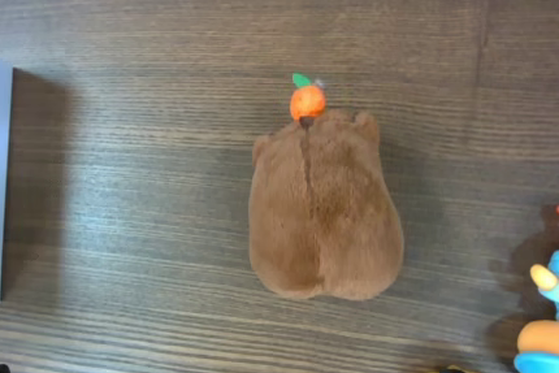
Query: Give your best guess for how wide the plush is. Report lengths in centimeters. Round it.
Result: 7
